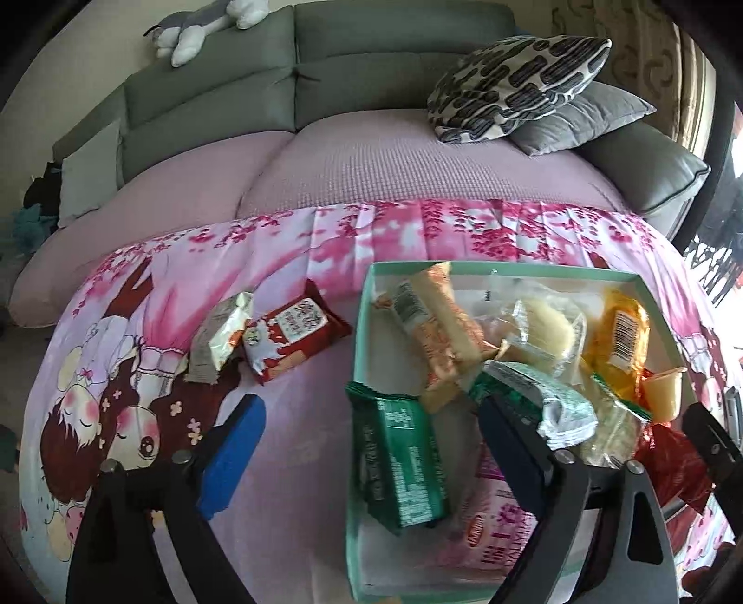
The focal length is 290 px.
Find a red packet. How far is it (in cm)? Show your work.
Location: (290, 334)
Edges: (247, 359), (328, 312)
Size in the image = √((328 - 247)² + (359 - 312)²) = 94 px
Actual size ≈ 6.8 cm
Distance = focal length · actual size / size in the image = 290 · 6.8 / 94 = 21.0 cm
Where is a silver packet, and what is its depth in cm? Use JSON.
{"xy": [223, 334], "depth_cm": 18.9}
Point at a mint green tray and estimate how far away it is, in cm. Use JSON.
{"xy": [501, 269], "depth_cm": 21.8}
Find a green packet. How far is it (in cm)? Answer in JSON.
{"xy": [399, 469], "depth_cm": 12.0}
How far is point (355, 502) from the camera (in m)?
0.128
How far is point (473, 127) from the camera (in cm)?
39.6
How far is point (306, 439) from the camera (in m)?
0.173
